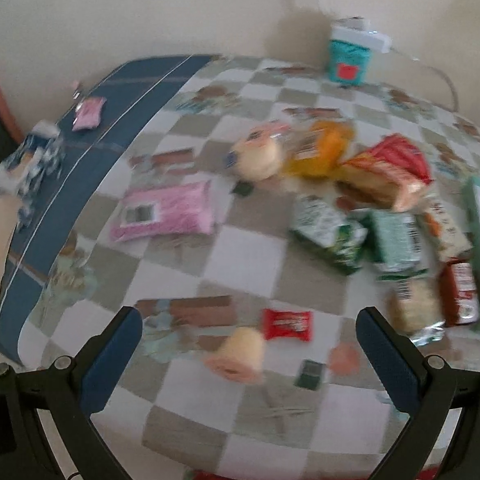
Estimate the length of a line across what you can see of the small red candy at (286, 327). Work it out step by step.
Actual span ≈ 2.3 cm
Edge pixels: (286, 338), (288, 310)
Apparent span = √((288 − 286)² + (338 − 310)²) = 28 px
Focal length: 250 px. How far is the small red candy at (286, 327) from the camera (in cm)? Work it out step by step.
Distance = focal length × actual span / apparent span = 250 × 2.3 / 28 = 20.5 cm
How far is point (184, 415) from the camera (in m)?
0.160
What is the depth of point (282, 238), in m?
0.244
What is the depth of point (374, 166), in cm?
23.9
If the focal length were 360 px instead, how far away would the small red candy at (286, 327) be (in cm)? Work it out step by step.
Distance = focal length × actual span / apparent span = 360 × 2.3 / 28 = 29.6 cm
